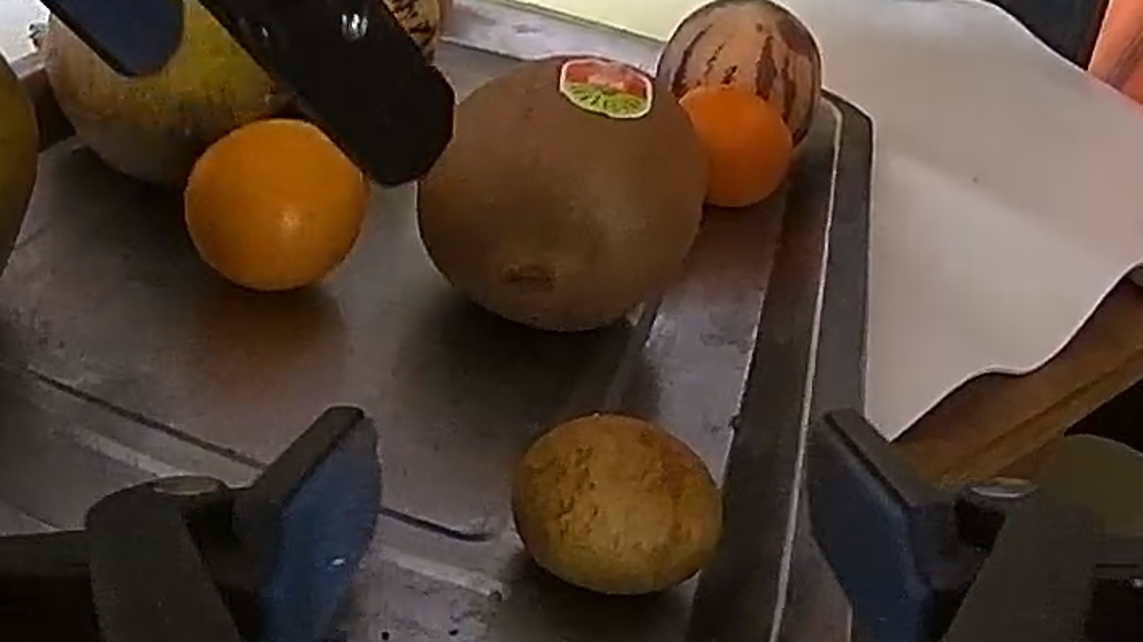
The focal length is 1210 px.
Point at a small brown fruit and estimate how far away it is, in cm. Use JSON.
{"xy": [614, 504], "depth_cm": 16.0}
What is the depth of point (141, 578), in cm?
7.8
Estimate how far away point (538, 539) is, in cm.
16.2
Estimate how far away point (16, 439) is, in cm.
17.0
